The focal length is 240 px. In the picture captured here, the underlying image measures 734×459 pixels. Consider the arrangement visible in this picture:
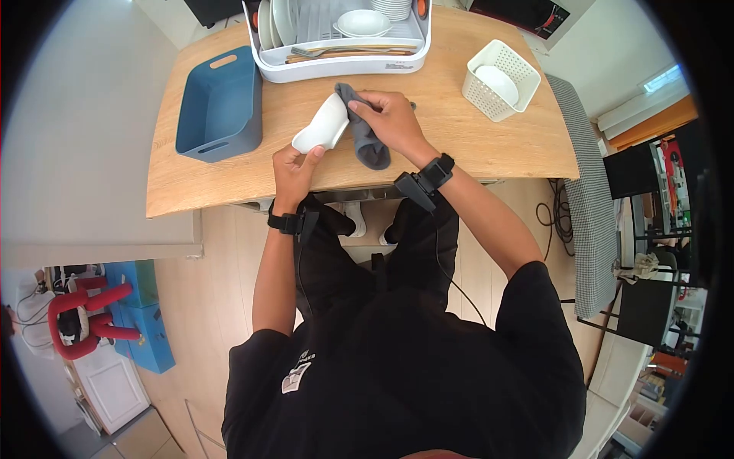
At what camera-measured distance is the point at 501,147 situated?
426mm

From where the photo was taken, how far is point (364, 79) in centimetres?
44.7

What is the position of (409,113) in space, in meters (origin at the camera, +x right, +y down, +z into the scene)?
(0.082, -0.170, 0.309)

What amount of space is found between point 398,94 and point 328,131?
118 millimetres

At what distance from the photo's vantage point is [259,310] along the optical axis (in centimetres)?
37.0

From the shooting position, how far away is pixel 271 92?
0.441 metres

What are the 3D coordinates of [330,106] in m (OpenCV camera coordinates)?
(-0.033, -0.176, 0.303)

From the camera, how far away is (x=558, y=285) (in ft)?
3.781

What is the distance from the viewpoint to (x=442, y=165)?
0.965 ft

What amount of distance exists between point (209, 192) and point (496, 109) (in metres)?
0.643

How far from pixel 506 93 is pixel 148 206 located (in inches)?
35.52

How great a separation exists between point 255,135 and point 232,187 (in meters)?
0.115

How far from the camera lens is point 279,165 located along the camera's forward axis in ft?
1.169

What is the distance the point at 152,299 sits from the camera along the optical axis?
1101mm

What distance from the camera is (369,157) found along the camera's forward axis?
1.276ft

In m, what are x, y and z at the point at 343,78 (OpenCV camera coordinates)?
(-0.024, -0.339, 0.450)

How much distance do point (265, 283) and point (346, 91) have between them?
33.8 centimetres
